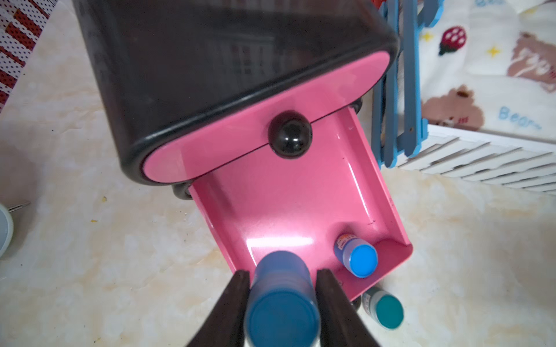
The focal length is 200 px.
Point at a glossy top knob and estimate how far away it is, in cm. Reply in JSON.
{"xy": [290, 130], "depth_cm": 12.1}
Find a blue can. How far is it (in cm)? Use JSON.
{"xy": [282, 317], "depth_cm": 7.0}
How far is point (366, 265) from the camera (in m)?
0.199
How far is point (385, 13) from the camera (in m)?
0.332
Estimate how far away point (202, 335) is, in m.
0.059
